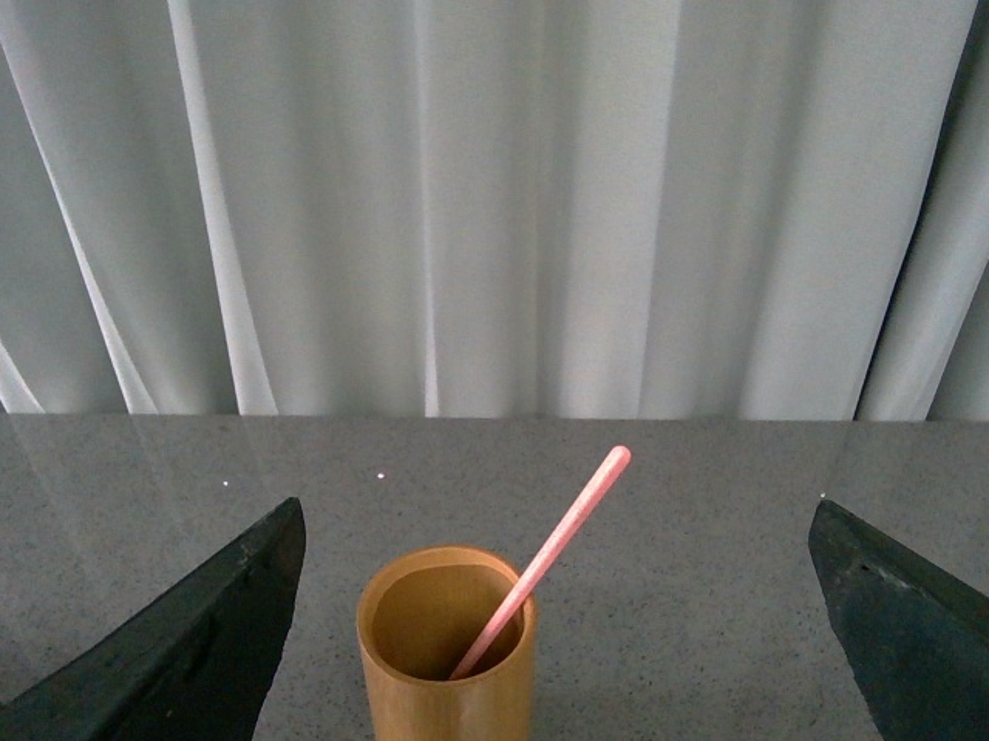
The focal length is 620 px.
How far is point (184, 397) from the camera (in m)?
0.676
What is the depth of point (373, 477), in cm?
57.9
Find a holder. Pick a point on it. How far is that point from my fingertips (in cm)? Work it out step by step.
Where the fingertips would meet: at (543, 516), depth: about 10.0 cm
Holder: at (450, 656), depth: about 32.9 cm
Forward = object depth - fingertip depth = 32.9 - 10.0 = 22.9 cm
Right of the fingertips: about -3.2 cm
Down from the fingertips: about 12.7 cm
Distance = sqrt(forward^2 + right^2 + down^2) = sqrt(22.9^2 + (-3.2)^2 + 12.7^2) = 26.4 cm
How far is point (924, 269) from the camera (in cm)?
57.2
